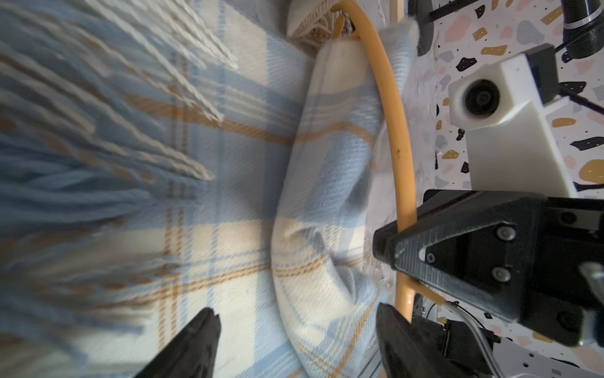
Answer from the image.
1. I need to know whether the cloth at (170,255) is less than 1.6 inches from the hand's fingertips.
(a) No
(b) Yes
(a)
